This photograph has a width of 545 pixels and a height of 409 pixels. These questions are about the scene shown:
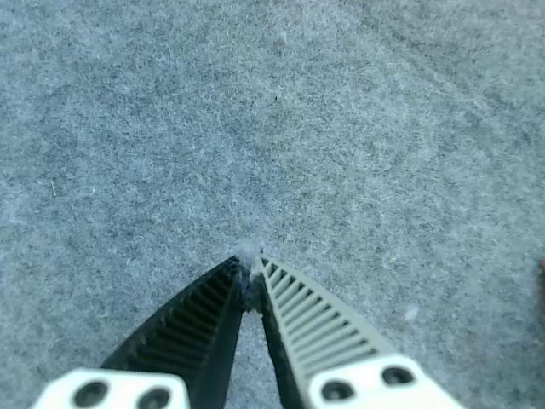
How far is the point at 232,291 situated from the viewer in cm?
11.5

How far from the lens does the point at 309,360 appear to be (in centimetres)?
8.3

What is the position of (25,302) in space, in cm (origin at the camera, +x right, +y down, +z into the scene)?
(-10.9, 4.3, 17.0)

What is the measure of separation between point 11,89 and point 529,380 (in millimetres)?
261

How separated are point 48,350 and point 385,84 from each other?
188 millimetres

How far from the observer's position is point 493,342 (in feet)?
0.527

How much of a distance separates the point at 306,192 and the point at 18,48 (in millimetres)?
151

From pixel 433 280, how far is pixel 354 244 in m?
0.036

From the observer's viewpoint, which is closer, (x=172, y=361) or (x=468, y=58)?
(x=172, y=361)

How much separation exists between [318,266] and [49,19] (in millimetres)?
170

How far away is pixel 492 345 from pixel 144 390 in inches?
5.82

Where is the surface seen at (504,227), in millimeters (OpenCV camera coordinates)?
(99, 9, 164)

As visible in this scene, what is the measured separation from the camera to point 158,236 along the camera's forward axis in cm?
17.0

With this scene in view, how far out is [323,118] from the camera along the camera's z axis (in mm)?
172

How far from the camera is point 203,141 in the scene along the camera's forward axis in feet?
0.569

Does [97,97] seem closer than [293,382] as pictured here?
No

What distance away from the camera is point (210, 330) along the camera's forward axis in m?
0.096

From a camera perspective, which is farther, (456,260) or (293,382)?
(456,260)

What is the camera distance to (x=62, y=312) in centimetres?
16.9

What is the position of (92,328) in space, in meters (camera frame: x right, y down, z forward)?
(-0.078, 0.053, 0.168)

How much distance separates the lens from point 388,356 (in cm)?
8.0
